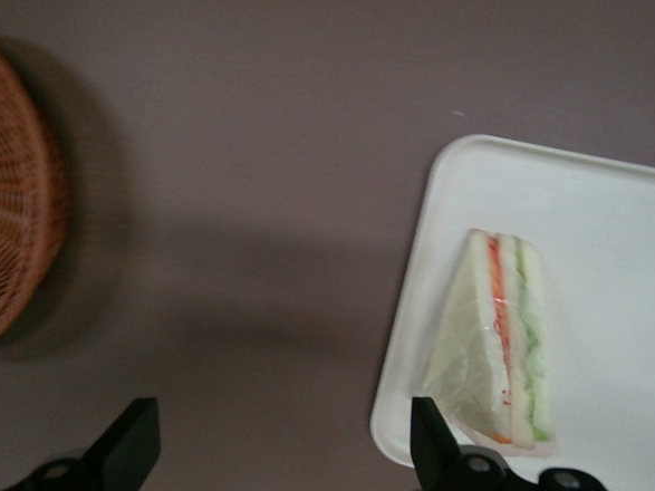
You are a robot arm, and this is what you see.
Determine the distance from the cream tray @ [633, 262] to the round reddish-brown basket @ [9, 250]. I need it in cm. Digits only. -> 50.9
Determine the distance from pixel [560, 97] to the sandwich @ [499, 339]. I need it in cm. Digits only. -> 18.2
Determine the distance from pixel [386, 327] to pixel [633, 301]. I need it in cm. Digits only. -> 18.2
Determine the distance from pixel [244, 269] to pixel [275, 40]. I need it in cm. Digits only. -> 18.3
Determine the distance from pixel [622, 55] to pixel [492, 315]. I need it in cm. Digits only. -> 20.4
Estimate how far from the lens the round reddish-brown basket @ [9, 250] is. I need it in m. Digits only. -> 0.385
